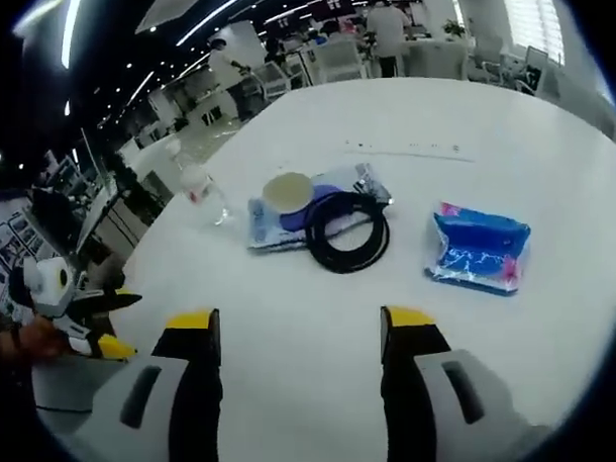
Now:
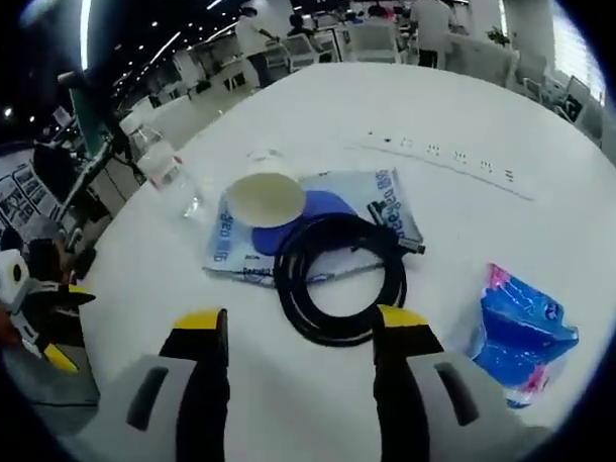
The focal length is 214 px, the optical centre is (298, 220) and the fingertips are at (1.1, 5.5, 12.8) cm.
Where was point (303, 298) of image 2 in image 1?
[326, 247]
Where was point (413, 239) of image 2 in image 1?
[385, 197]
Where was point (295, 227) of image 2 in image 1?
[310, 208]
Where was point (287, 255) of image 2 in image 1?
[309, 226]
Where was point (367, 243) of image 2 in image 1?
[358, 207]
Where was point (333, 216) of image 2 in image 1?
[335, 194]
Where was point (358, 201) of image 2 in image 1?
[347, 185]
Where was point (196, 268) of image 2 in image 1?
[239, 252]
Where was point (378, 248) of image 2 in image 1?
[365, 209]
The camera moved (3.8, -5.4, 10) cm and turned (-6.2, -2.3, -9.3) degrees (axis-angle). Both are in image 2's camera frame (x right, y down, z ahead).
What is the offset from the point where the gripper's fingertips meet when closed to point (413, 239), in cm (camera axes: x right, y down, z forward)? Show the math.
Same point in image 1: (385, 197)
Lens distortion: noticeable, but triangulation still works here
With the camera's turn undone = (385, 197) rotated by (6.2, 2.3, 9.3) degrees = (401, 188)
Shift in y = 188 − 239 = -51 px
Pixels from centre = 188 − 220 = -32 px
Depth = (focal length × move down − pixels from centre × move ahead) / shift = (214 × (-5.4) − (-32) × 10) / (-51) = (-1155.6 − (-320)) / (-51) = -835.6 / (-51) = 16.4 cm
Right of the camera ≈ 9.8 cm
Down from the camera ≈ 1.6 cm
From the fingertips = (right, down, depth) − fingertips = (9.8, 1.6, 16.4) − (1.1, 5.5, 12.8) = (8.7, -3.9, 3.6) cm
Between the fingers? no
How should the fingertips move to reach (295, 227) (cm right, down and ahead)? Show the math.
Same point in image 1: (310, 208)
Lens distortion: small
With the camera's turn undone = (310, 208) rotated by (6.2, 2.3, 9.3) degrees = (323, 187)
Shift in y = 187 − 227 = -40 px
Pixels from centre = 187 − 220 = -33 px
Depth = (focal length × move down − pixels from centre × move ahead) / shift = (214 × (-5.4) − (-33) × 10) / (-40) = (-1155.6 − (-330)) / (-40) = -825.6 / (-40) = 20.6 cm
Right of the camera = (x − centre x) × depth / focal length = (295 − 298) × 20.6 / 214 = -0.3 cm
Down from the camera = (y − centre y) × depth / focal length = (227 − 220) × 20.6 / 214 = 0.7 cm
From the fingertips = (right, down, depth) − fingertips = (-0.3, 0.7, 20.6) − (1.1, 5.5, 12.8) = (-1.4, -4.8, 7.8) cm
Between the fingers? no
